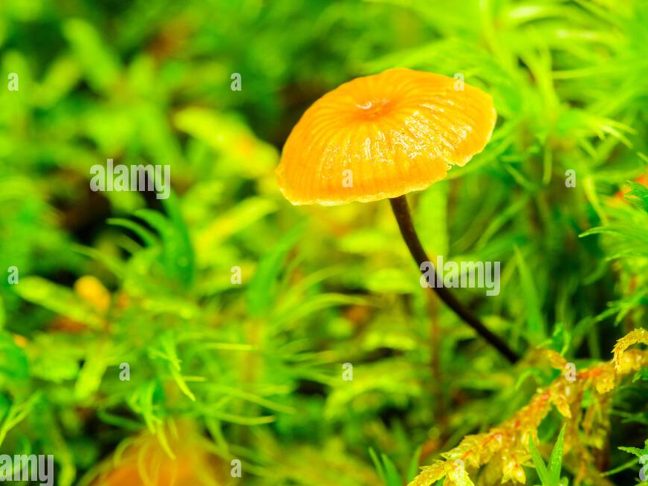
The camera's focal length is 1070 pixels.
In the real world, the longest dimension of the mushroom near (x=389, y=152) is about 0.023 m.
